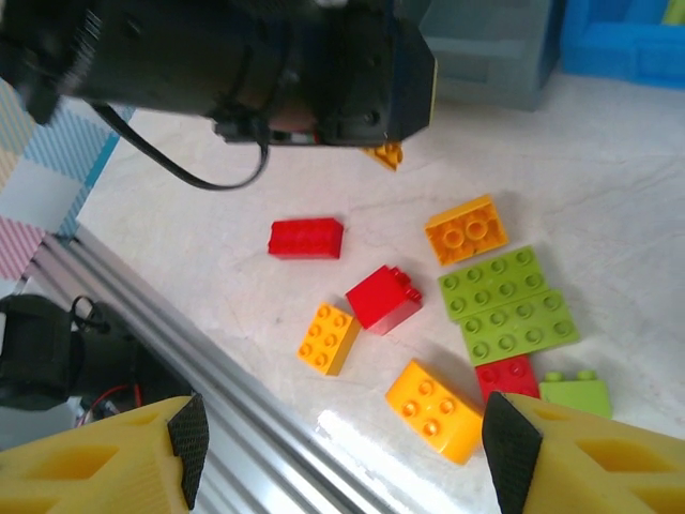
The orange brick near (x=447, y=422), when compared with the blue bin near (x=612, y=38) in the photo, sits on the left.
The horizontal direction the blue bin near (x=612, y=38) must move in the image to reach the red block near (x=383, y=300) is left.
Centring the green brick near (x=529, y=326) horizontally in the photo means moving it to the left.
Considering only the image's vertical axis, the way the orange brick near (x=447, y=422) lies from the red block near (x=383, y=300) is down.
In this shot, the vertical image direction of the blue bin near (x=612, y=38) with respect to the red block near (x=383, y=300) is up.
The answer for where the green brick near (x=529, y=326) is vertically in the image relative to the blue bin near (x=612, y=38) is down.
